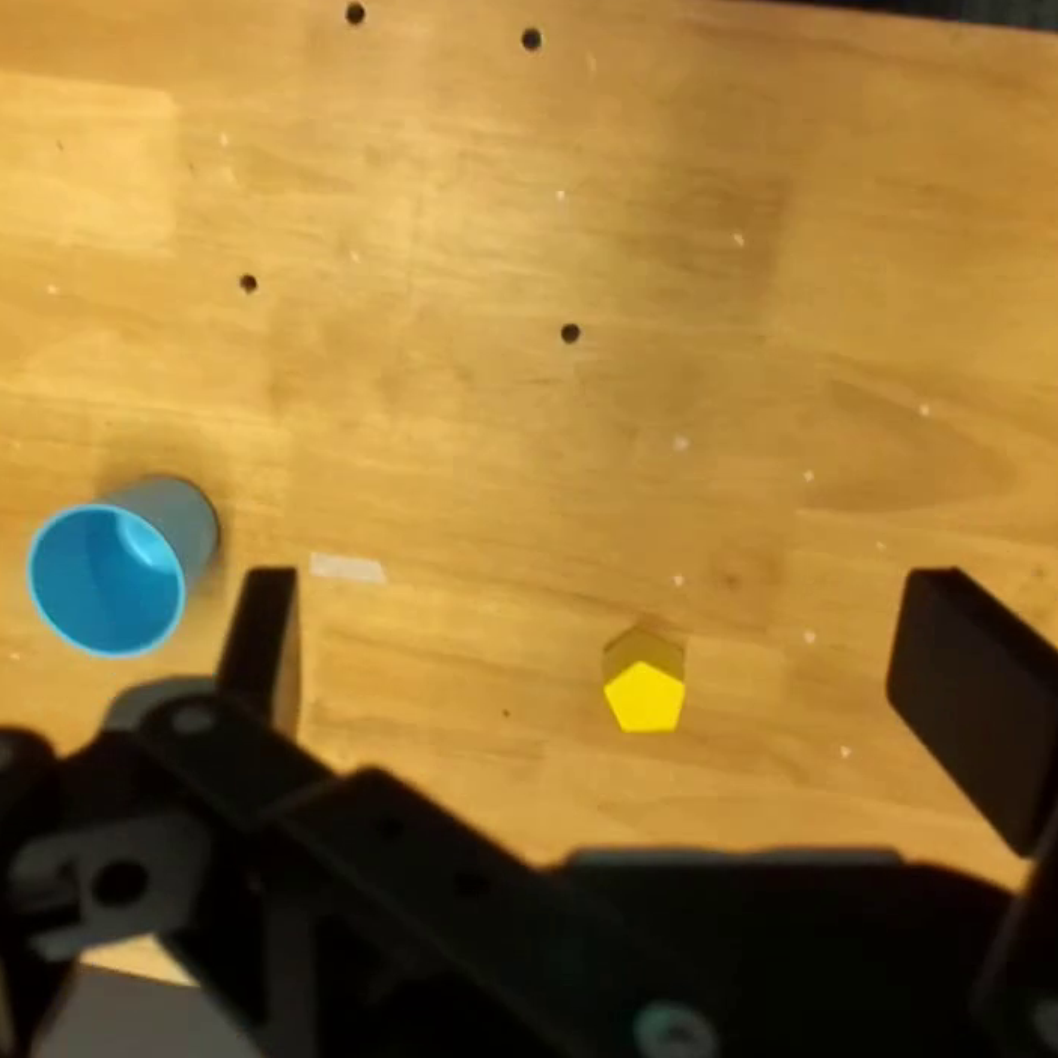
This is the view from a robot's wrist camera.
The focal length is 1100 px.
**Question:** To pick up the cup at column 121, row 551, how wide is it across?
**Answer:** 9.4 cm

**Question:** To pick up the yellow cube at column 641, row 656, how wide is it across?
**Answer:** 3.8 cm

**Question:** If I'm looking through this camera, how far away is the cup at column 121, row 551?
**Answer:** 58.5 cm

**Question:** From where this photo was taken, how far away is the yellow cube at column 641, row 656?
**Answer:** 54.4 cm

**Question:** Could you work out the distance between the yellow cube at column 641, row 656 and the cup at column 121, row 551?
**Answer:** 27.5 cm

